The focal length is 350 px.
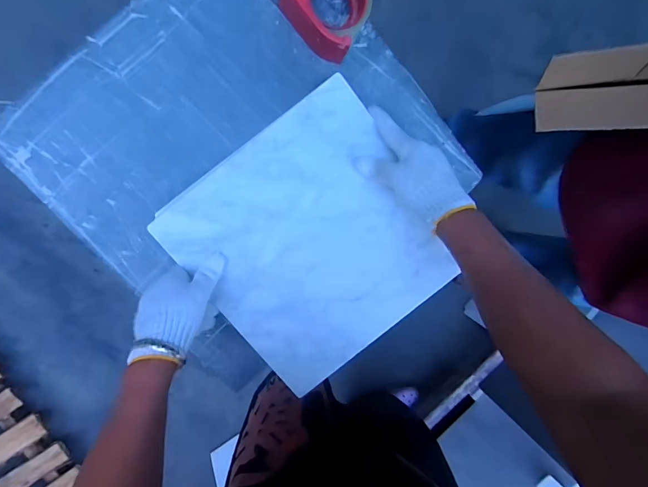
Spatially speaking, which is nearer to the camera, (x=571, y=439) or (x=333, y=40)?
(x=571, y=439)

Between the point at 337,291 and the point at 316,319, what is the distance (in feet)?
0.159

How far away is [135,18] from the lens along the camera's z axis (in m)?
0.443

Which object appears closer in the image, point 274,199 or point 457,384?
point 274,199

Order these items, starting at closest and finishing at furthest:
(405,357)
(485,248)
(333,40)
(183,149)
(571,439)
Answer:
(571,439), (485,248), (333,40), (183,149), (405,357)

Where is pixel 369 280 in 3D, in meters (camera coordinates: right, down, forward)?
(0.061, 0.049, 0.479)

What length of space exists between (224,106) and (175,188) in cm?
13.6

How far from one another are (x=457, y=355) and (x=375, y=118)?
1006 mm

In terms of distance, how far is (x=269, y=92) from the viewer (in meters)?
0.485

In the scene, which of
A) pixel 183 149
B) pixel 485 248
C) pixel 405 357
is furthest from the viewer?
pixel 405 357

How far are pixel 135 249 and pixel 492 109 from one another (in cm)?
73.9

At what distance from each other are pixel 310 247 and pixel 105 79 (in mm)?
354

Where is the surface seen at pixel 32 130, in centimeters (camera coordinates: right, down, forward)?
(-39.2, -15.2, 45.0)

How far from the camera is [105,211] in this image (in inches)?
18.67

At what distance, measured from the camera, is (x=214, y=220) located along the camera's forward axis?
0.439m

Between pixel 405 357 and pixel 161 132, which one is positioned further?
pixel 405 357

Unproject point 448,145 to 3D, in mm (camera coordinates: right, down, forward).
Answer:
(186, -147, 528)

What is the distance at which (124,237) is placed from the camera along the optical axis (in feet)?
1.585

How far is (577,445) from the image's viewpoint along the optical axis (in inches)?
11.37

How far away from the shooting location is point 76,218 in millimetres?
471

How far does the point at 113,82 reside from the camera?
0.452m

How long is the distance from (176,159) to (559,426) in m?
0.515

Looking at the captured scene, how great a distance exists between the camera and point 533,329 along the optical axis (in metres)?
0.320
